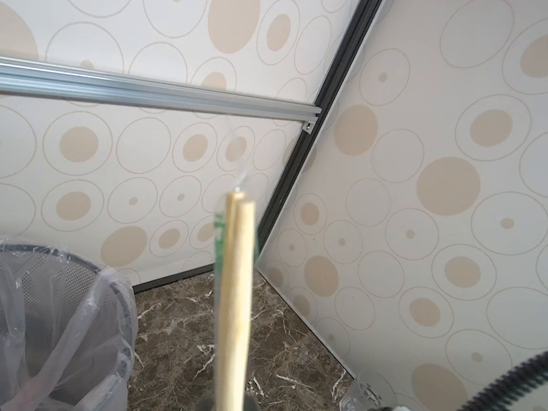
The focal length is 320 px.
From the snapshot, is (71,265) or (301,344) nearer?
(71,265)

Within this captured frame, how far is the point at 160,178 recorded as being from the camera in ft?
2.042

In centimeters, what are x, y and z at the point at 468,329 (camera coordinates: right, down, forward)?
(37.5, 23.2, 68.5)

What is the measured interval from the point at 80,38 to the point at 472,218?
27.97 inches

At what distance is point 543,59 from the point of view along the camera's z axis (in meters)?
0.599

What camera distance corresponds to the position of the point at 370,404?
2.286 ft

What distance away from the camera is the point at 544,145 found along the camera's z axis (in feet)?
1.980

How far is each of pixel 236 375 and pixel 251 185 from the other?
0.786 meters

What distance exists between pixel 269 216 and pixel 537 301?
0.583 metres

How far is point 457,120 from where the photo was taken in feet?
2.211

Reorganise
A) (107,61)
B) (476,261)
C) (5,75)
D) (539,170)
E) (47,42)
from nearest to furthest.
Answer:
(5,75)
(47,42)
(107,61)
(539,170)
(476,261)

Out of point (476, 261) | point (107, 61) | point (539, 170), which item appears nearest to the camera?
point (107, 61)

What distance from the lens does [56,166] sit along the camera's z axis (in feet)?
1.523

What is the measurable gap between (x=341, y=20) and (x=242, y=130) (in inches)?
11.53

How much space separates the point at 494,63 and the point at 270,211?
21.68 inches

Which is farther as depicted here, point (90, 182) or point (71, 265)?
point (90, 182)

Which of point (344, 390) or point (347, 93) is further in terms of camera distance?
point (347, 93)

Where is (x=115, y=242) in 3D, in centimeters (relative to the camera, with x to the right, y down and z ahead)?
(-33.2, 7.2, 62.5)

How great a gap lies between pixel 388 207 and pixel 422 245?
0.102 metres

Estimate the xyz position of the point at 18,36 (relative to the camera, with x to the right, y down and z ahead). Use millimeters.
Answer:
(-303, -188, 354)

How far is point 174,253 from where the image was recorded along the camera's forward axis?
77.5 cm

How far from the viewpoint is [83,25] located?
400 millimetres

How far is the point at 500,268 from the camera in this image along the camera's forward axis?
0.650 meters
